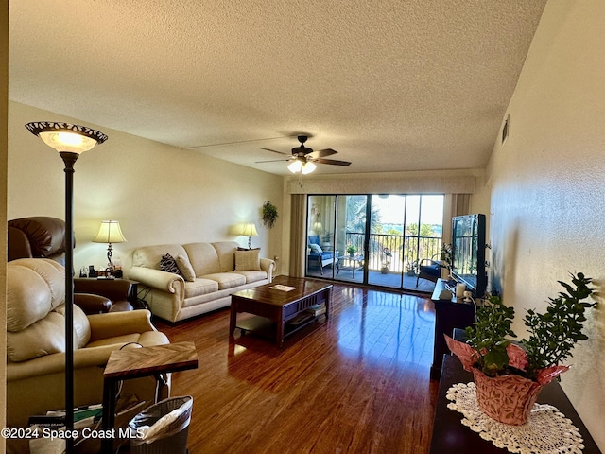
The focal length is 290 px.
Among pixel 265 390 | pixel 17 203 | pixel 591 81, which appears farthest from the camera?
pixel 17 203

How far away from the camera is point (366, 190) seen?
6.06 metres

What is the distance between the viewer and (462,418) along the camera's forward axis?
0.90 meters

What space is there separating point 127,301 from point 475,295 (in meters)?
3.39

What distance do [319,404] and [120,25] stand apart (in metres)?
2.79

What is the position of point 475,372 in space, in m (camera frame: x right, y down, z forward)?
(0.53, 0.45, 0.90)

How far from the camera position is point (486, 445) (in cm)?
80

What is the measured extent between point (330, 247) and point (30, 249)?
206 inches

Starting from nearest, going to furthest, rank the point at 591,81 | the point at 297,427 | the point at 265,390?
the point at 591,81 → the point at 297,427 → the point at 265,390

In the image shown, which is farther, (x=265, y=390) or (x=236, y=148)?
(x=236, y=148)

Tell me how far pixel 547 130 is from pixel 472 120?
1.83 m

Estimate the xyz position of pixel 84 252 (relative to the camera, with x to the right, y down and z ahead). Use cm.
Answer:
(-268, 31, 362)

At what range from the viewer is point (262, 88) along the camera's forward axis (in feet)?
7.89

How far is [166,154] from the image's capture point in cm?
452

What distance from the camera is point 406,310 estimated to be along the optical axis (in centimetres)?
462

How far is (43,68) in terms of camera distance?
2236mm

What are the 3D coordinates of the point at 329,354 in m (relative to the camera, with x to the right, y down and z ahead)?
(0.28, 1.32, 3.06)

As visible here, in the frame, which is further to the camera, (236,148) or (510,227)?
(236,148)

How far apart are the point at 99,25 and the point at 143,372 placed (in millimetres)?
1893

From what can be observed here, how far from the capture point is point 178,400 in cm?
167

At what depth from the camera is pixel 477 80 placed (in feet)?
7.05

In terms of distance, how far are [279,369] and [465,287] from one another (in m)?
1.84

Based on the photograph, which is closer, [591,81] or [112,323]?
[591,81]
